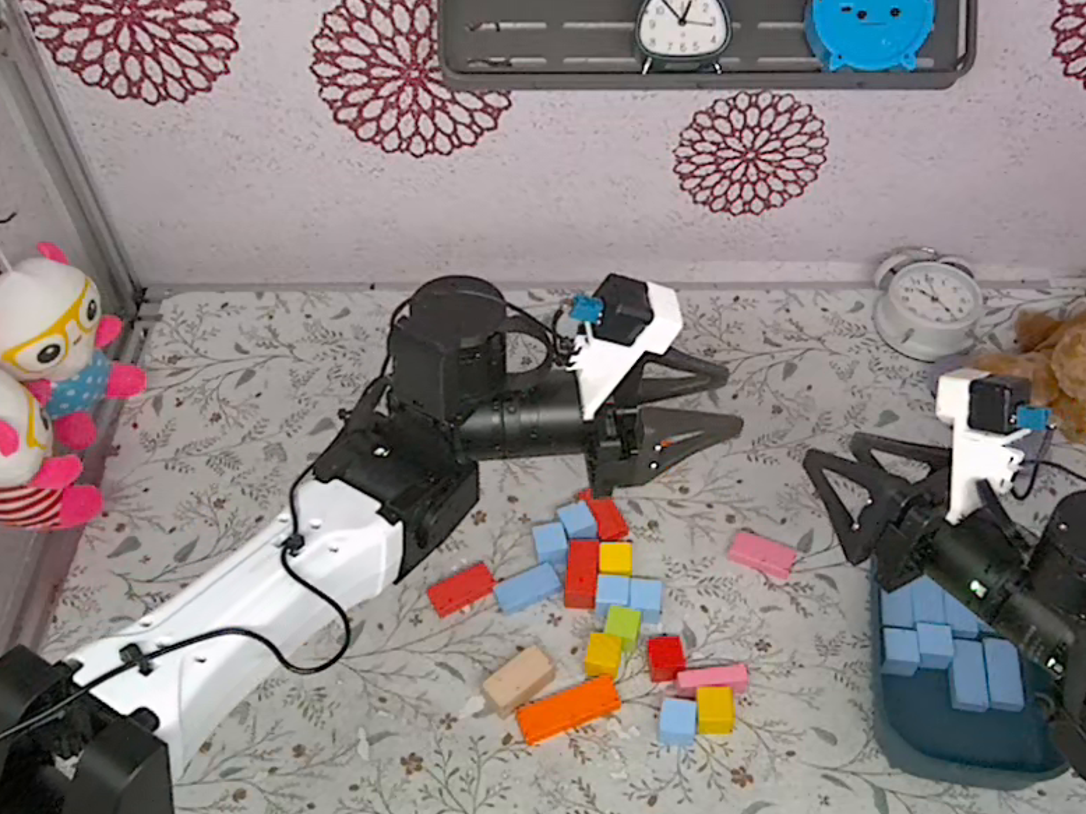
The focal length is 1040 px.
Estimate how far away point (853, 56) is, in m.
0.910
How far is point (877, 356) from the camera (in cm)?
118.3
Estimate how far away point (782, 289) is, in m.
1.246
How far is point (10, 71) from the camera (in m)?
1.018
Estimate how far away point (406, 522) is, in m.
0.584
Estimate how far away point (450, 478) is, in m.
0.613
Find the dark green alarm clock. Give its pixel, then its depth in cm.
(683, 18), 92.0 cm
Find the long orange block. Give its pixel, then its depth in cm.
(560, 714), 90.7 cm
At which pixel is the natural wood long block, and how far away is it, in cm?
(519, 680), 90.6 cm
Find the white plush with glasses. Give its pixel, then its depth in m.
(43, 319), 0.954 m
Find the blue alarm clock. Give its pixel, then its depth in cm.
(871, 9), 91.7 cm
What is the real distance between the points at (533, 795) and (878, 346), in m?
0.633
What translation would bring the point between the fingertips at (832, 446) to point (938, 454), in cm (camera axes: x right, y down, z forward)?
6.5, 0.4, -2.7
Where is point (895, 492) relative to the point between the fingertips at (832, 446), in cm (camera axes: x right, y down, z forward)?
1.7, 2.4, -8.7
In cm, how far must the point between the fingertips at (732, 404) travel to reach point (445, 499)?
20.7
